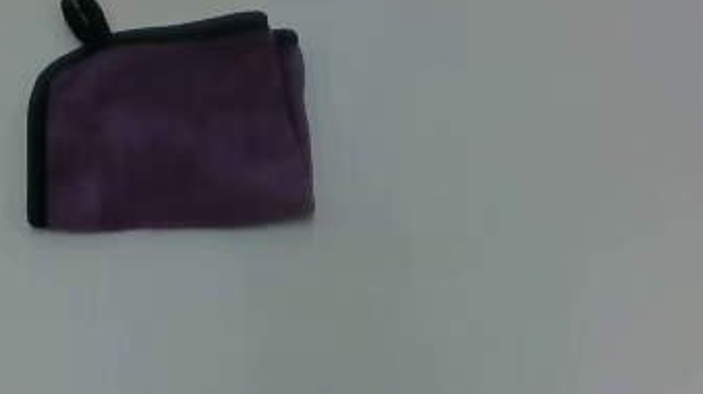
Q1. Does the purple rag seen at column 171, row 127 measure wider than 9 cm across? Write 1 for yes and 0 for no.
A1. 1

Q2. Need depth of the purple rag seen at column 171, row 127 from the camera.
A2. 57.6 cm.

